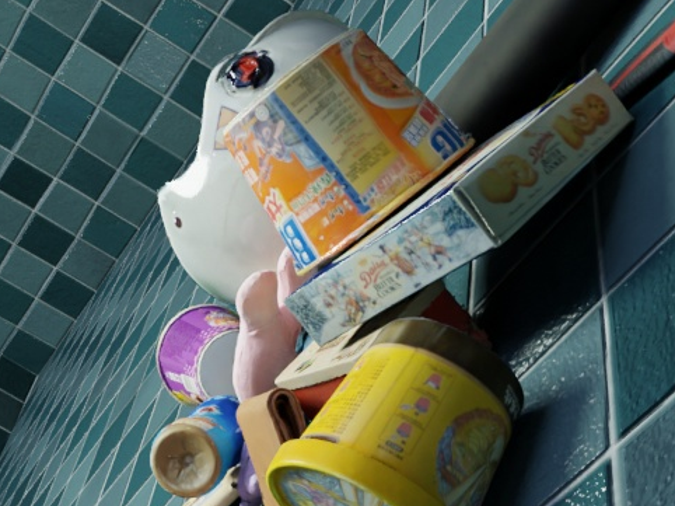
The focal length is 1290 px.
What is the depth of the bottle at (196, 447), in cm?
114.5
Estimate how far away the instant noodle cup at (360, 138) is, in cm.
87.5
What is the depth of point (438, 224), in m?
0.806
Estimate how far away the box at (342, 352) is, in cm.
88.1
